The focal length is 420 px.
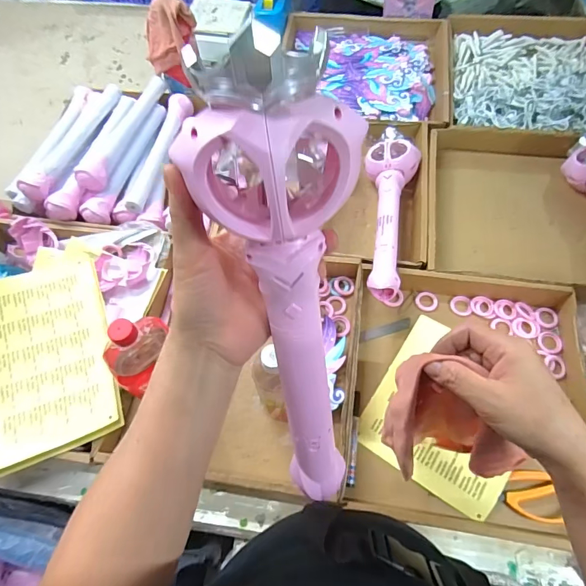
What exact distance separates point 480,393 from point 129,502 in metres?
0.259

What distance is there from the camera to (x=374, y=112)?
89.5 cm

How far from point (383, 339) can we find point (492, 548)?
32.2cm

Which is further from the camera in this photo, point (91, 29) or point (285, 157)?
point (91, 29)

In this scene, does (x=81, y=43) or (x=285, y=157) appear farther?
(x=81, y=43)

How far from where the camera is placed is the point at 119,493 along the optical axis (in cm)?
27.6

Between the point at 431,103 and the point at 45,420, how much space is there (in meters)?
0.964

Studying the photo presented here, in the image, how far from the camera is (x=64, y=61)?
1063 mm

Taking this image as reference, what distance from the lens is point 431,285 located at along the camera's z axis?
74.3 centimetres

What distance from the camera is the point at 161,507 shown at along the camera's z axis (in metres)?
0.278

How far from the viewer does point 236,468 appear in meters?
0.607

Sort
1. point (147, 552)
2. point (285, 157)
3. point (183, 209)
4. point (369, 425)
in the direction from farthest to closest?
point (369, 425)
point (147, 552)
point (183, 209)
point (285, 157)

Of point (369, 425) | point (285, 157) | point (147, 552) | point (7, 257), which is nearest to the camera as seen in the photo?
point (285, 157)

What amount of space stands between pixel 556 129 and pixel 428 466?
0.699 meters

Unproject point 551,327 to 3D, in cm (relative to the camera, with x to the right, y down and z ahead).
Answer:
(43.0, 5.8, 69.1)

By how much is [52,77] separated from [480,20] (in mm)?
1061

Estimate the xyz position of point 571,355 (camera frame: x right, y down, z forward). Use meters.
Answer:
(0.432, 0.098, 0.646)

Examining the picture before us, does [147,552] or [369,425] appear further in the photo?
[369,425]

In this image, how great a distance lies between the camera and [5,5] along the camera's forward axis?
1.178 metres

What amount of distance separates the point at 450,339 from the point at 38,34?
4.392 feet

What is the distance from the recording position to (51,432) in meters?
0.580

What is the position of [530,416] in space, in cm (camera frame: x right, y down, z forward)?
(16.8, 8.7, 29.3)

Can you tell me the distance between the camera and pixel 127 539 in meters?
0.267
